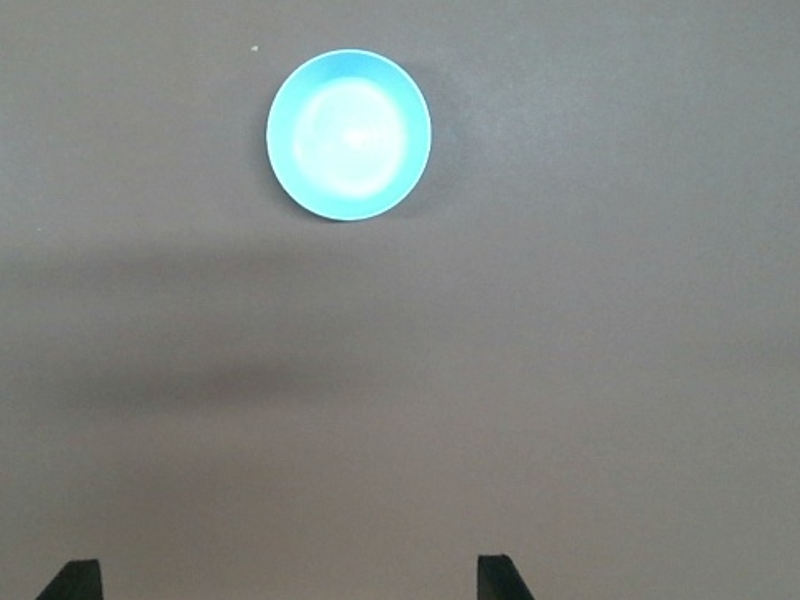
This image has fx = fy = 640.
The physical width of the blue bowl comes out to 5.0 inches.
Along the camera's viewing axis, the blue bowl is 19.4 inches out.
